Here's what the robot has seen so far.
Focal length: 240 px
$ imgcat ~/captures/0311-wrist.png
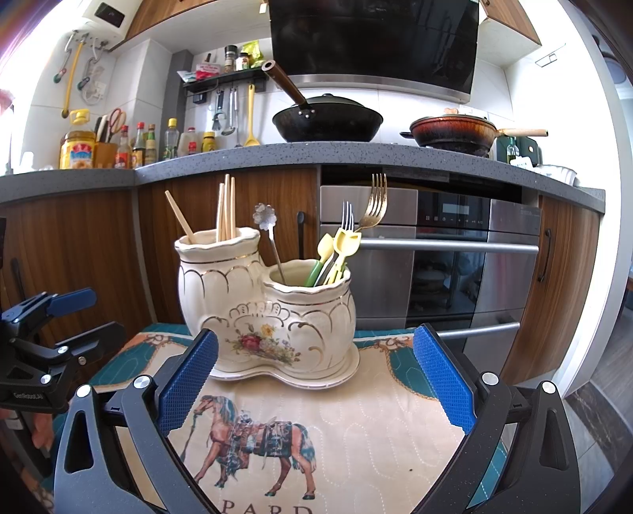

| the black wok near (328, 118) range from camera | 578 millimeters |
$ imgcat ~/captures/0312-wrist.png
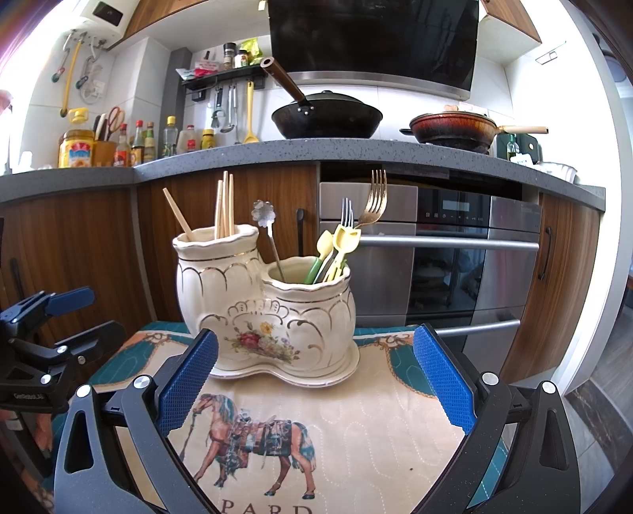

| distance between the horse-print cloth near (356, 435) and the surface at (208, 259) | 187 millimeters |
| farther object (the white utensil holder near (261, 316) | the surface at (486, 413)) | The white utensil holder near (261, 316) |
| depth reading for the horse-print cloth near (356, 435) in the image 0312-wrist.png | 160 millimeters |
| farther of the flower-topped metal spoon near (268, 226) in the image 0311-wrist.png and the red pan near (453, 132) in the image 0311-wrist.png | The red pan |
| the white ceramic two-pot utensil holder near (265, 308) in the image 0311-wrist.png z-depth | 197 millimeters |
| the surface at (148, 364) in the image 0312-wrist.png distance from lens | 222 millimeters |
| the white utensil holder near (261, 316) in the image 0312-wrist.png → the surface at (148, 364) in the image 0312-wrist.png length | 176 millimeters |
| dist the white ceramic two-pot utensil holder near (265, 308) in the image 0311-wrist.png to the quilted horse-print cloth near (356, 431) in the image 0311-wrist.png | 131 millimeters |
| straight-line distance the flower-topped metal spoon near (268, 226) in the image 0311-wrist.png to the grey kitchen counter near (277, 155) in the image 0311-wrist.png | 237 millimeters |
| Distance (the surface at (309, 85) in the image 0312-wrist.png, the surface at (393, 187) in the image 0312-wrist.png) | 773 millimeters |
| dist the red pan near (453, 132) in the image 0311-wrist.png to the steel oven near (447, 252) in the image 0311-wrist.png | 399 millimeters |
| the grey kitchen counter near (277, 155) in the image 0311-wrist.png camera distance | 417 millimeters |
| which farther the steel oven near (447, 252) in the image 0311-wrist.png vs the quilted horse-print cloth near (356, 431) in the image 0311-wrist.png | The steel oven |
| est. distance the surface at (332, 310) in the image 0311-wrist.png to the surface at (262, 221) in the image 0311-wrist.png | 116 millimeters |
